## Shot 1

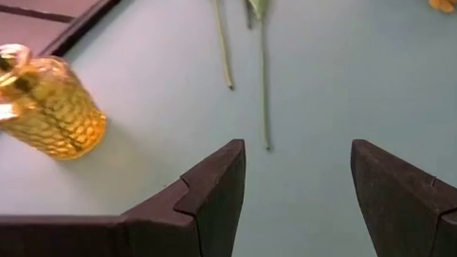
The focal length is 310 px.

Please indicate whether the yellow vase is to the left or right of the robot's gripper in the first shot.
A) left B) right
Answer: A) left
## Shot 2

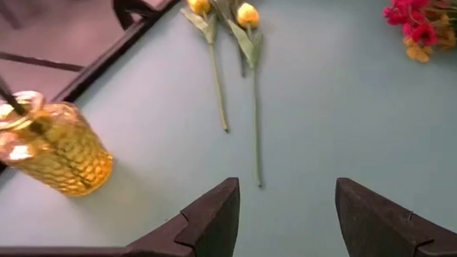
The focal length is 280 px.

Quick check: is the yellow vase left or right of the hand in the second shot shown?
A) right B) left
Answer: B) left
